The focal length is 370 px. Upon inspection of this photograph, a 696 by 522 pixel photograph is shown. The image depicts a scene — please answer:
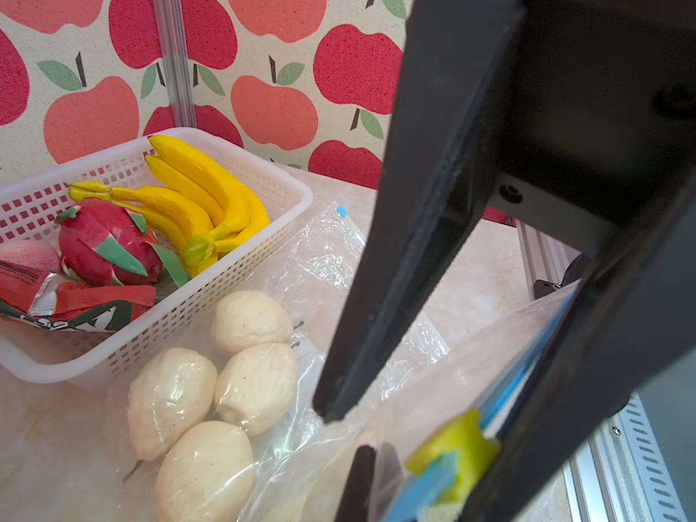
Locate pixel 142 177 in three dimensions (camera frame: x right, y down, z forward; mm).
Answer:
(-294, -114, 555)

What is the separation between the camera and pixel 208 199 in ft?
1.708

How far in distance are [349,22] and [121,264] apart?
0.511 m

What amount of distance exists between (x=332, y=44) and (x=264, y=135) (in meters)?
0.239

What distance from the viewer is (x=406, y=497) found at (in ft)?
0.241

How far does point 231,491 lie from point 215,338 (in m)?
0.147

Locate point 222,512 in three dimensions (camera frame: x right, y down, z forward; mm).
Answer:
(-91, 173, 282)

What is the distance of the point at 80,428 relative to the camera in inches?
14.65

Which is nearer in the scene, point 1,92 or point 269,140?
point 1,92

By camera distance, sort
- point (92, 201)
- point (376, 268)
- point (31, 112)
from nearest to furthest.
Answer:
point (376, 268), point (92, 201), point (31, 112)

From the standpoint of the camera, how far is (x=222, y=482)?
0.973 ft

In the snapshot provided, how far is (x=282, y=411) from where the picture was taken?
0.359 metres

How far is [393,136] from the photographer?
68 mm

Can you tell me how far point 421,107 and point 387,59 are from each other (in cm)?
66.8

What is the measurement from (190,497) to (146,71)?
0.698 meters

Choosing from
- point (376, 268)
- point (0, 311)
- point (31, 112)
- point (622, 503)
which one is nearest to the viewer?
point (376, 268)

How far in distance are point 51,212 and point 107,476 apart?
305 mm

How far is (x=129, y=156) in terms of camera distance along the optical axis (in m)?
0.533

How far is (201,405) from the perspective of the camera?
1.126 ft

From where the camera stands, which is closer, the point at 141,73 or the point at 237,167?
the point at 237,167

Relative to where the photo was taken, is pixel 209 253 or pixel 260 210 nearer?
pixel 209 253

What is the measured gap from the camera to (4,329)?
1.127 ft

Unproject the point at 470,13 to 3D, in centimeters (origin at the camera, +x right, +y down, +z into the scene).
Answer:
(2.2, -4.1, 6.2)
